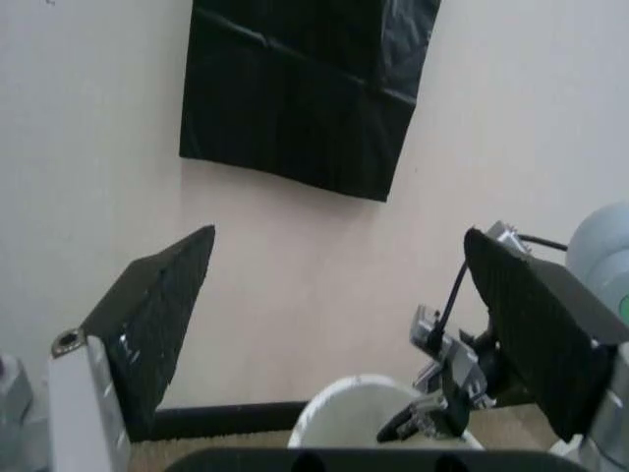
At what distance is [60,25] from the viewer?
1.083ft

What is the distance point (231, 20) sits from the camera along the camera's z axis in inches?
13.80

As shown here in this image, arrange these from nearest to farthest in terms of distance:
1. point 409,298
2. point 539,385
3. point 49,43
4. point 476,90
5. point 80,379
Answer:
point 80,379, point 539,385, point 49,43, point 476,90, point 409,298

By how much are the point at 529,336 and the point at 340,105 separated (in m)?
0.368

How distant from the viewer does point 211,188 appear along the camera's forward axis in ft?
1.447

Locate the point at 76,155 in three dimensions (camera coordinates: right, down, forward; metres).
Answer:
(-0.286, -0.076, 0.377)

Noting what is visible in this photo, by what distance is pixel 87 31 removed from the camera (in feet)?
1.112

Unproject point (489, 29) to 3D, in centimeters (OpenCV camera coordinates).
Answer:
(27.2, -24.1, 48.1)

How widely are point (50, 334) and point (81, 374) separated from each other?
508mm

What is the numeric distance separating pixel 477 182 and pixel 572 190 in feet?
0.873

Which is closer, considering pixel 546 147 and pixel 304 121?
pixel 304 121

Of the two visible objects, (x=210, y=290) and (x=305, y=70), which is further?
(x=210, y=290)

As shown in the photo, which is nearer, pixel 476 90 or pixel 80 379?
pixel 80 379

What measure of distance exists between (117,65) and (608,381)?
1.456 ft

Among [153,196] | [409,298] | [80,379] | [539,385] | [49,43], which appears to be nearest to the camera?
[80,379]

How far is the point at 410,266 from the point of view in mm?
609

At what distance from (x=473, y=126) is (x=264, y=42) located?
1.215 ft

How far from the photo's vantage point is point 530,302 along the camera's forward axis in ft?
0.299

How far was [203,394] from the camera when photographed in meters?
0.570

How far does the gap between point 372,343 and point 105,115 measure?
542mm

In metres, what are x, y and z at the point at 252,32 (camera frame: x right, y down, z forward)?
(-0.070, -0.178, 0.362)

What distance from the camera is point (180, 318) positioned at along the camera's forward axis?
0.101 m

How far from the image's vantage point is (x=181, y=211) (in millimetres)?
439
